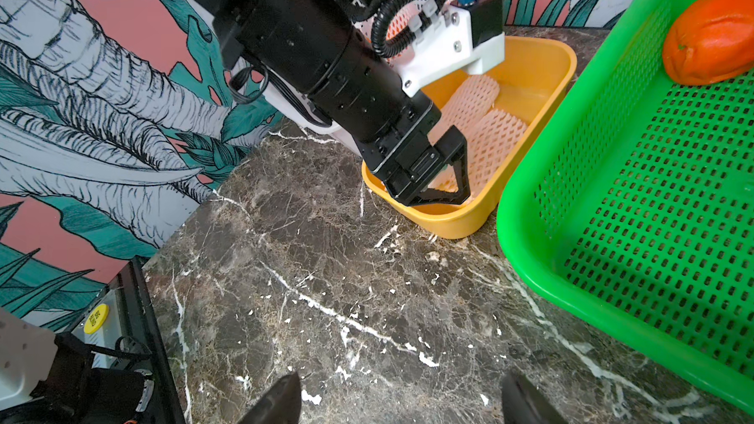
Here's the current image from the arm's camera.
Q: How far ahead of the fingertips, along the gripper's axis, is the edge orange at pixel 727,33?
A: That'd be 8.8 in.
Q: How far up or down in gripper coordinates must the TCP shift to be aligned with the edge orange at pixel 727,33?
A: Shift 4.7 in up.
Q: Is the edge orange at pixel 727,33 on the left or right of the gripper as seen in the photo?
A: Hmm, right.
